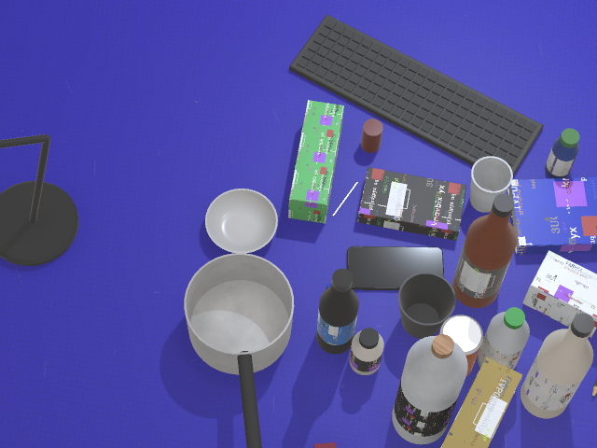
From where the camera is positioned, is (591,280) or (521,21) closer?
(591,280)

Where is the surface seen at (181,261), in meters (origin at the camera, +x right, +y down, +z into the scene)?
(-0.192, 0.062, 2.305)

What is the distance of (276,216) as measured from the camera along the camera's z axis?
91.13 inches

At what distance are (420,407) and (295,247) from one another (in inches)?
16.11

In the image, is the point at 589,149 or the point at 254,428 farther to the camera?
the point at 589,149

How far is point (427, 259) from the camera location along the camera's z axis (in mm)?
2308

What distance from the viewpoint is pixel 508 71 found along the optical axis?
248.4 cm

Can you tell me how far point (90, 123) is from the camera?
2.416m

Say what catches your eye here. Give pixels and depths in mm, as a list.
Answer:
- bottle [486,255]: 2110 mm

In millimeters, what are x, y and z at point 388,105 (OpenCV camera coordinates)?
(155, -204, 2426)

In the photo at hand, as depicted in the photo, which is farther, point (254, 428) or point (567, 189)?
point (567, 189)

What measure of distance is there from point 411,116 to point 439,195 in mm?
168

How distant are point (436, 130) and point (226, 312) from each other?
0.486 metres

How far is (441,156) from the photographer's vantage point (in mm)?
2404

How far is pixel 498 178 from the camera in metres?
2.337

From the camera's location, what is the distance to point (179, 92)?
8.030 ft

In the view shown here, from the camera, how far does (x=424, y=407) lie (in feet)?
6.643

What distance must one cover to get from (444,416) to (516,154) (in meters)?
0.533
